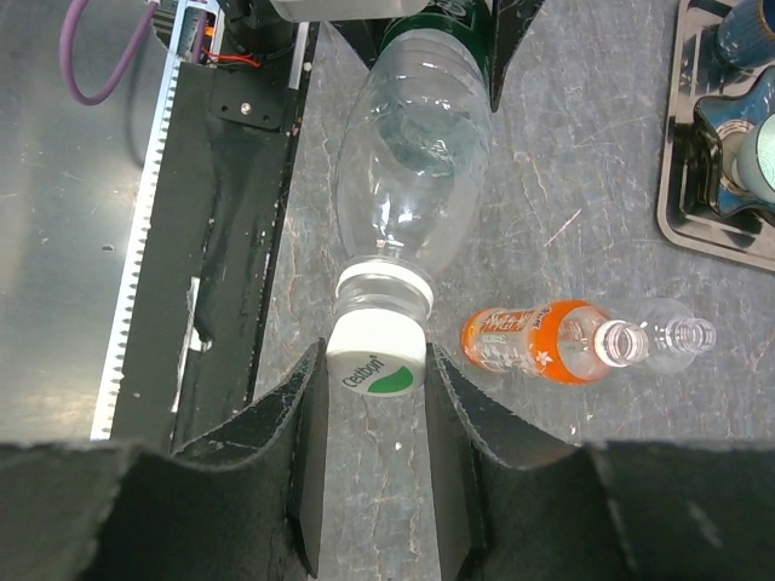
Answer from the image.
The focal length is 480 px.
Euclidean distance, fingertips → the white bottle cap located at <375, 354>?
The white bottle cap located at <375, 354> sits 0.018 metres from the gripper's fingertips.
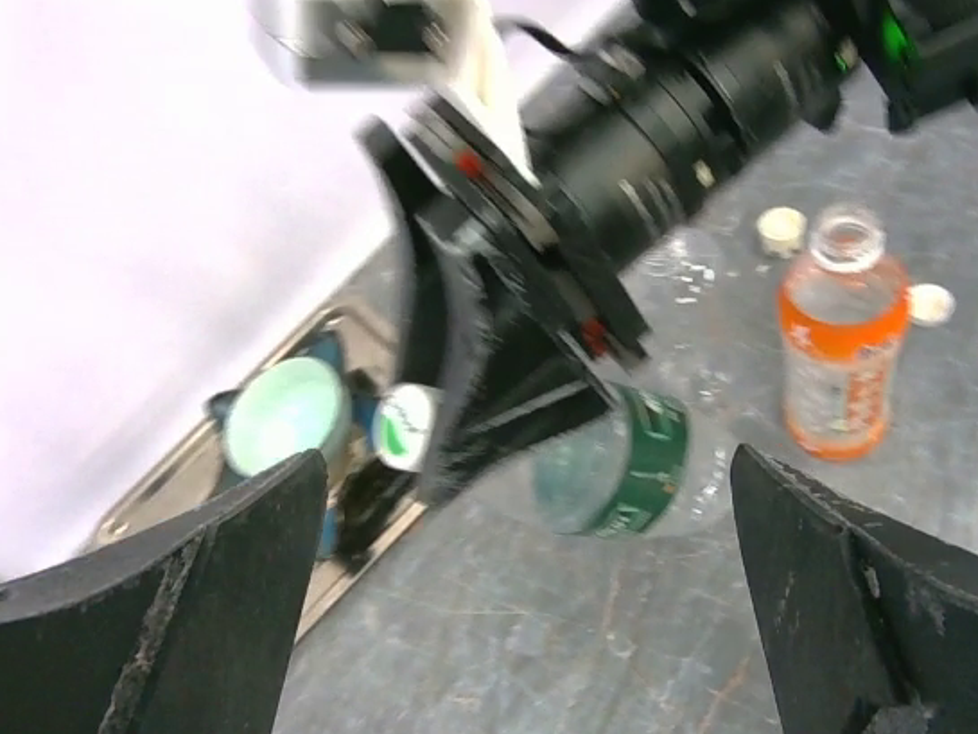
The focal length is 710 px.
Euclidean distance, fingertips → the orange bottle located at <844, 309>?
The orange bottle located at <844, 309> sits 0.245 metres from the gripper's fingertips.
